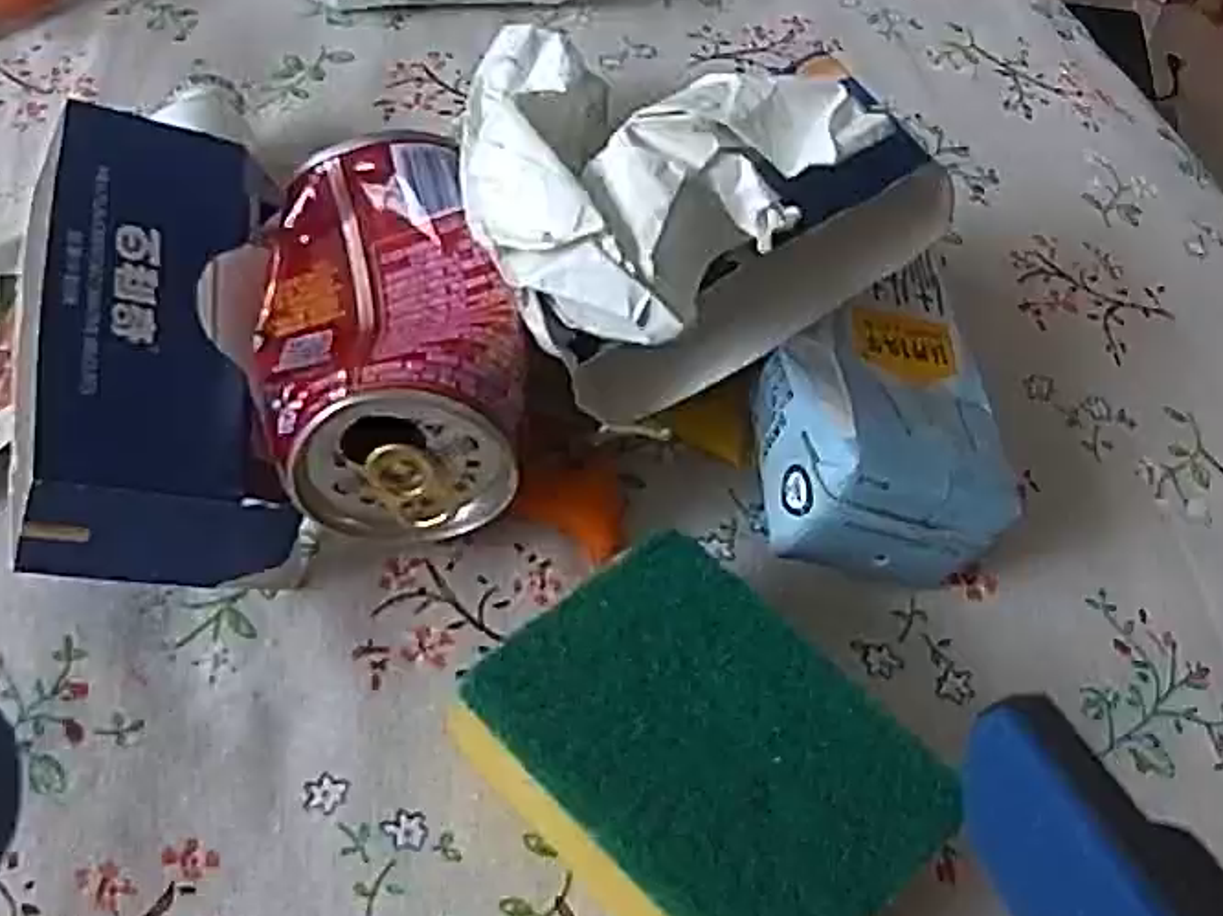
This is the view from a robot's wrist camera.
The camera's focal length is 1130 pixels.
Query: Depth estimate for the dented red aluminium can, please. Roughly is fine.
Result: About 22 centimetres.
Query: What's the biggest dimension of the dented red aluminium can? Roughly is fine.
Result: About 9 centimetres.
Query: what is distance between the dented red aluminium can at (397,368) and the dark blue cardboard box at (136,358)
Roughly is fine.
Result: About 6 centimetres.
